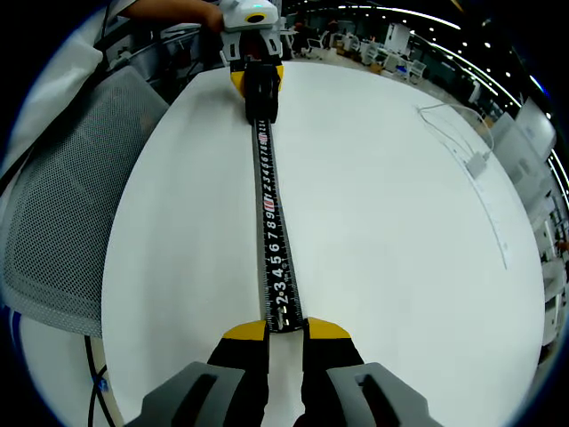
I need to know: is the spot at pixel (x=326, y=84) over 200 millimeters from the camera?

yes

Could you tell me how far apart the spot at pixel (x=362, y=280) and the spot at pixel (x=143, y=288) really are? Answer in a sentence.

They're about 191 millimeters apart.

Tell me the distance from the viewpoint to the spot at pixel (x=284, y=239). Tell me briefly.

148 millimeters.

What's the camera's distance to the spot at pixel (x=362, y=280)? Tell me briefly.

Looks like 142 millimeters.

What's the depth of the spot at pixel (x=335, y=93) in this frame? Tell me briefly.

Looks like 290 millimeters.

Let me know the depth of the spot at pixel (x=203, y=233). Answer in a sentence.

That's 153 millimeters.

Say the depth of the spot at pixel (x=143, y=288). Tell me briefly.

Roughly 126 millimeters.

